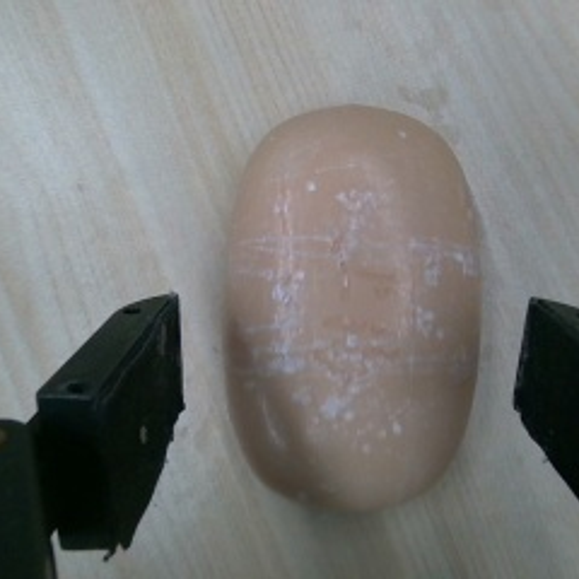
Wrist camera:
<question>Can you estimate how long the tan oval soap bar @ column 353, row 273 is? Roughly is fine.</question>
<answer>9 cm</answer>
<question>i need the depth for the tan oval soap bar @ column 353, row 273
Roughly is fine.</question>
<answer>11 cm</answer>
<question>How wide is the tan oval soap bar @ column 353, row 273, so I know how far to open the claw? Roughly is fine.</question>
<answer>5 cm</answer>
